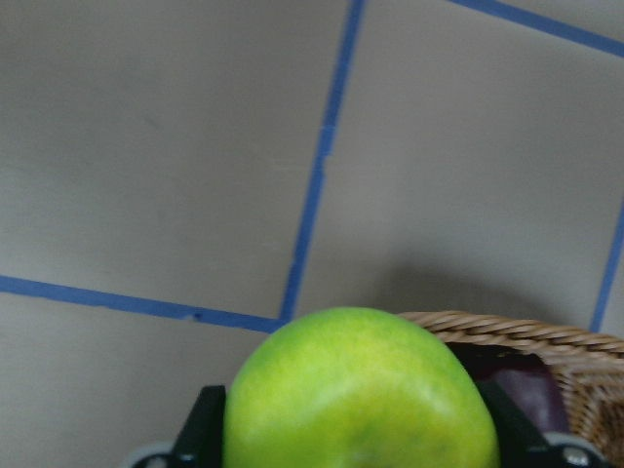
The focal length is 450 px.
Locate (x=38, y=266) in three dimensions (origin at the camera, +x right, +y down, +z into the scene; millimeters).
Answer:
(-170, 19, 279)

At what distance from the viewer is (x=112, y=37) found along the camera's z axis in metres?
0.269

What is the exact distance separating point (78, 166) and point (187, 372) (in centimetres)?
14.9

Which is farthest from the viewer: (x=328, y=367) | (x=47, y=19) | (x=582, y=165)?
(x=582, y=165)

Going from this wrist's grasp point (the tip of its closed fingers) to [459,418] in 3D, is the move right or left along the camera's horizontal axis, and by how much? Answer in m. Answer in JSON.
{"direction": "right", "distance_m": 0.031}

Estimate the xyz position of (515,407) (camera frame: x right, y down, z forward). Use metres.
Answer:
(0.062, 0.053, 0.139)

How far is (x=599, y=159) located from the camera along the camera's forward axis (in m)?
0.331

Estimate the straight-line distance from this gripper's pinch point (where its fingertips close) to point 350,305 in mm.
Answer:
156

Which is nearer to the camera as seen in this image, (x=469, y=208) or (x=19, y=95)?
(x=19, y=95)

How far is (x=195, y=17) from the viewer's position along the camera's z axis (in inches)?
10.82

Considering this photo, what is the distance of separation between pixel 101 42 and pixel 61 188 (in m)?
0.091

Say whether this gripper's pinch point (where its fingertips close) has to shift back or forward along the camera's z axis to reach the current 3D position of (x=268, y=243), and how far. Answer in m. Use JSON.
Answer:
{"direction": "forward", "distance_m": 0.140}

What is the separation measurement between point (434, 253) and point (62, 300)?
0.812ft

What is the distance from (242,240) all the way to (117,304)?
0.089m

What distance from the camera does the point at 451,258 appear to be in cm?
32.3

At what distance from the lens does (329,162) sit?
0.300 meters

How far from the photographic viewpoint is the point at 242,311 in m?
0.304

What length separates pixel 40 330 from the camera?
11.19 inches

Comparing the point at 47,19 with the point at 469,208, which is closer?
the point at 47,19

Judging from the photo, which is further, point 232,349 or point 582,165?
point 582,165

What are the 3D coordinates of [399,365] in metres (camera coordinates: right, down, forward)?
(0.027, 0.041, 0.142)

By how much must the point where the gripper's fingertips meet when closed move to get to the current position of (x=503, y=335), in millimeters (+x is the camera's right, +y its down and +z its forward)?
(95, -1, 93)

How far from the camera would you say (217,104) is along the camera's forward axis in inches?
11.18

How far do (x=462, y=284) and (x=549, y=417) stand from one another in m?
0.102

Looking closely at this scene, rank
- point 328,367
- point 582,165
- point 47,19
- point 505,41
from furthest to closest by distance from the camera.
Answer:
point 582,165 → point 505,41 → point 47,19 → point 328,367

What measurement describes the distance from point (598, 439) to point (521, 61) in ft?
0.930

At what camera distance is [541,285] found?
337 millimetres
